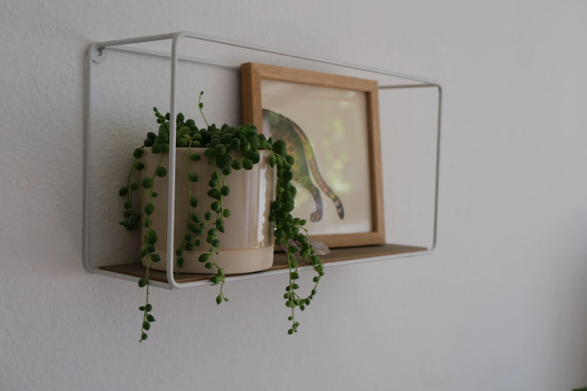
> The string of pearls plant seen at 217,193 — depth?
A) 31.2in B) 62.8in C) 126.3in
A
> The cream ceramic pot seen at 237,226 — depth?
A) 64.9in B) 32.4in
B
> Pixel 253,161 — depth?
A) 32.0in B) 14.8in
A
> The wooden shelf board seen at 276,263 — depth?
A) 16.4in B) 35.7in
B
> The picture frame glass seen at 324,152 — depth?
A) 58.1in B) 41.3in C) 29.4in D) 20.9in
B
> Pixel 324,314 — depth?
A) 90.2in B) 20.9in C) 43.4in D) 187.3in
C
